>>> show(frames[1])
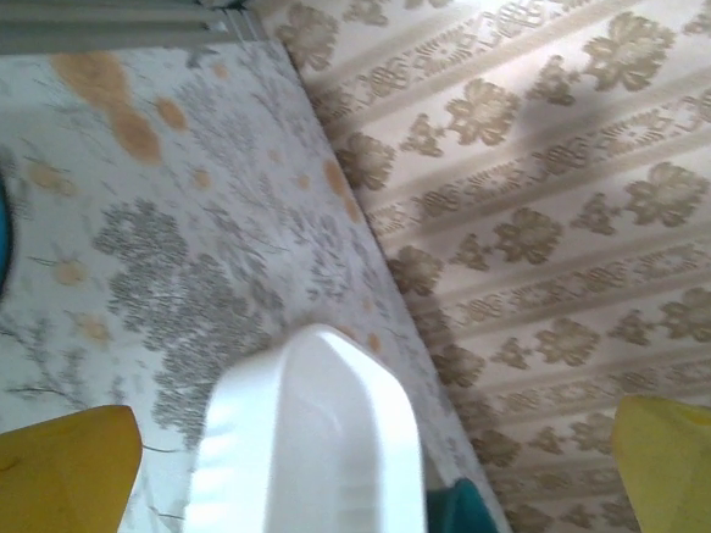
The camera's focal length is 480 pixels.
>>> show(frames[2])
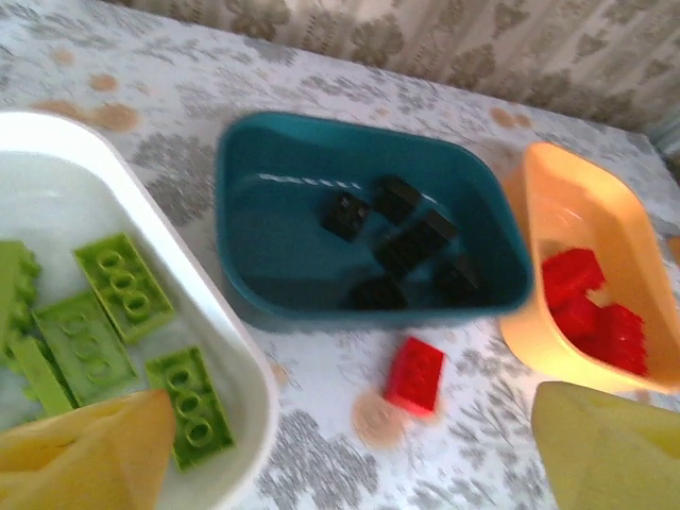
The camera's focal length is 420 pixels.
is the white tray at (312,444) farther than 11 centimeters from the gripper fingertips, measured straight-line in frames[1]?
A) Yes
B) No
A)
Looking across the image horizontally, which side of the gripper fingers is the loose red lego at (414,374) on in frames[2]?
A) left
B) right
B)
